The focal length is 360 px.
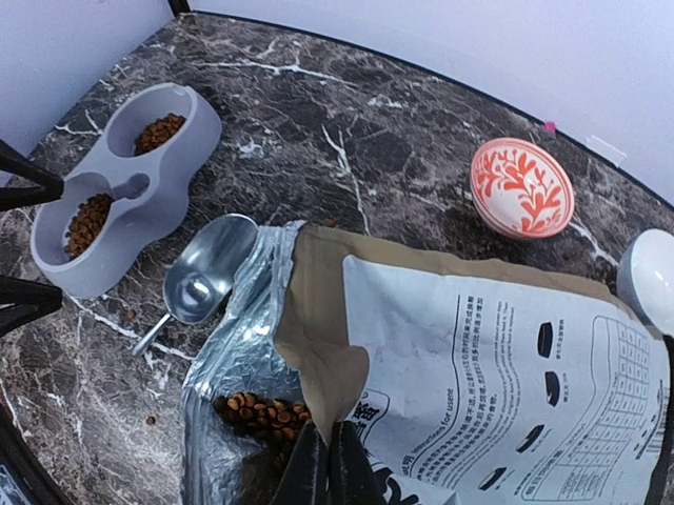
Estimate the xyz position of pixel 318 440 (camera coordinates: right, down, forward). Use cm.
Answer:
(-0.2, 4.6, 8.0)

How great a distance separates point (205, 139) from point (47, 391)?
36.0 cm

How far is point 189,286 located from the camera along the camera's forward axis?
1.066ft

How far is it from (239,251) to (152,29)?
594 mm

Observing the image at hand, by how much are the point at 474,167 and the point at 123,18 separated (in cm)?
68.6

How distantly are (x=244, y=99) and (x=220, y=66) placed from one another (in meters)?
0.103

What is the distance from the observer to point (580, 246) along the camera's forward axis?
0.340 m

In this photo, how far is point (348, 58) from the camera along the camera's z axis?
0.479 m

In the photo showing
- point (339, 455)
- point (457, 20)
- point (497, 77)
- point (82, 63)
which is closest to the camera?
point (339, 455)

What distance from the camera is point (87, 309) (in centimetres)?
34.8

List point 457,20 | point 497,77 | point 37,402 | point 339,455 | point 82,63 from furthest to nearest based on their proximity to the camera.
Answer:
point 82,63, point 497,77, point 457,20, point 37,402, point 339,455

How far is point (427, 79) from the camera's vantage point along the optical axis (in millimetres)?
451

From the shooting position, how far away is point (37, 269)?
0.374m

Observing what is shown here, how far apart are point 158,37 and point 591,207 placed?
77.1 centimetres

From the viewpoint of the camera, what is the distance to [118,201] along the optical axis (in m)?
0.340

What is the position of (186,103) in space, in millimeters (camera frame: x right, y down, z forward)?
(-183, -195, 419)

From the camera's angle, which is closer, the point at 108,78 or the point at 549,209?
the point at 549,209

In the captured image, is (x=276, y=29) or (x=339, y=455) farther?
(x=276, y=29)

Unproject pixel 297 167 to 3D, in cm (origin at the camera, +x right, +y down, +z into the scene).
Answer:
(-3.4, -9.7, 40.1)

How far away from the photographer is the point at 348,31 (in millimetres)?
503

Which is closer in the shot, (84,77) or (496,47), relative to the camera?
(496,47)

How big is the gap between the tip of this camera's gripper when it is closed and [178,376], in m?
0.273

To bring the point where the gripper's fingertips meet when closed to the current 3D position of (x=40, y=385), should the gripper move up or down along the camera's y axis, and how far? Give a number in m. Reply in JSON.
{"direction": "down", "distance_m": 0.104}

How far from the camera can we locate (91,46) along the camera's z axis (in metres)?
0.493

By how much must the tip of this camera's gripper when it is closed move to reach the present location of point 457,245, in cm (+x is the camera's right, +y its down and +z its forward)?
(13.2, -6.0, 25.8)

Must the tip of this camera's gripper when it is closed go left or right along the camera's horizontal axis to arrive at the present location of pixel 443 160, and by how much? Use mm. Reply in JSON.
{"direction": "right", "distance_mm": 135}

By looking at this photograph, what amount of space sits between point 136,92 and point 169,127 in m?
0.158
